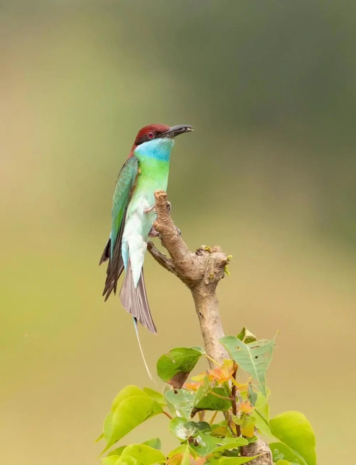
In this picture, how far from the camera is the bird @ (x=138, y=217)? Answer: 0.687 meters.
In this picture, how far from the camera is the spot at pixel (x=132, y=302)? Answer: 0.609 meters.
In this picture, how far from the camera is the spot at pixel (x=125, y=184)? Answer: 0.696 meters.
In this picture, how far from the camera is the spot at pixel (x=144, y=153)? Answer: 0.709 meters.
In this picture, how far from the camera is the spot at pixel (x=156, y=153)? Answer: 0.708 meters.
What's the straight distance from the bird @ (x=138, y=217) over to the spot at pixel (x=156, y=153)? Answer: 0.060 meters.
